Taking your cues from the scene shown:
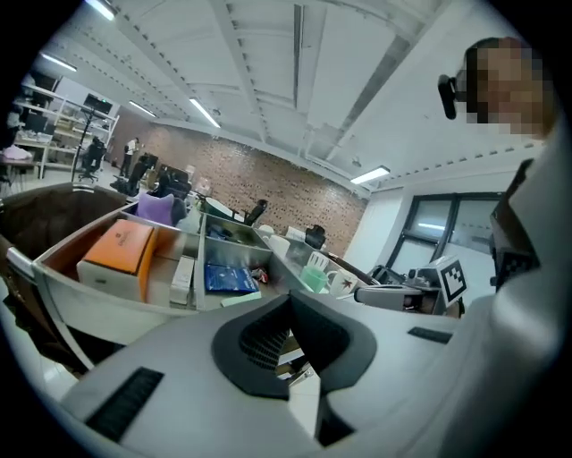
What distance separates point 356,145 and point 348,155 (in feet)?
1.552

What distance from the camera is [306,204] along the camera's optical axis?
3.676m

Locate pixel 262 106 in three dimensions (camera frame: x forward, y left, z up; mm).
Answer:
(2128, 510, 2380)

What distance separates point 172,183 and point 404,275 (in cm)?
416.8

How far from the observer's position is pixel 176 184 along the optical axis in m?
1.633

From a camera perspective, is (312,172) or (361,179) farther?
(312,172)

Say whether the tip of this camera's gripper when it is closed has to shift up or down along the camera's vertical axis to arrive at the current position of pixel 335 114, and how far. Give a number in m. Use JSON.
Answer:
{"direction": "up", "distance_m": 1.477}

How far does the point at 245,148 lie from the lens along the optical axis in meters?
3.441

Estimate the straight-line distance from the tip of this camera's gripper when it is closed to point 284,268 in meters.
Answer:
0.246

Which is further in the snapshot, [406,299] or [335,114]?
[335,114]

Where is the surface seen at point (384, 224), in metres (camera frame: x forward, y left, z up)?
(2.649, -2.159, 0.026)

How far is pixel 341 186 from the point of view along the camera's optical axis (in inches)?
143.26

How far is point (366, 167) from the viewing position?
2843 mm

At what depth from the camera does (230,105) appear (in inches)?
90.01

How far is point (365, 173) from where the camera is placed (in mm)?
2400

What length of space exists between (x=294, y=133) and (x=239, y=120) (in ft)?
5.150

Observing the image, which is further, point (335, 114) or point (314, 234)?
point (314, 234)

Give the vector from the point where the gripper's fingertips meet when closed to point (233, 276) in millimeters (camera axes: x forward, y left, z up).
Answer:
(201, 143, -73)

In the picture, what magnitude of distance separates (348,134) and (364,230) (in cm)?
248.2

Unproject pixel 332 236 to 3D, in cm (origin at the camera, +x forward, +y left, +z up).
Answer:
(382.1, -130.6, -30.5)

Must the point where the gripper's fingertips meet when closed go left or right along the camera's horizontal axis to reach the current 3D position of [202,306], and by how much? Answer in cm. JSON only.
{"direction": "left", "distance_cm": 11.0}

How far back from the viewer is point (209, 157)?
341.5 centimetres

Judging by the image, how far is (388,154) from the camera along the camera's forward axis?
2.006 metres

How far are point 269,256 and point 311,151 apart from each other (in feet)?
11.826

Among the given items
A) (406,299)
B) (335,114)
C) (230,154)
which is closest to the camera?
(406,299)

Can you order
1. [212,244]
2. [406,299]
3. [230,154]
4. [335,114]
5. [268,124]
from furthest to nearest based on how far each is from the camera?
[230,154]
[268,124]
[335,114]
[212,244]
[406,299]

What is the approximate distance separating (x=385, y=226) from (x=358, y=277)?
8.325 ft
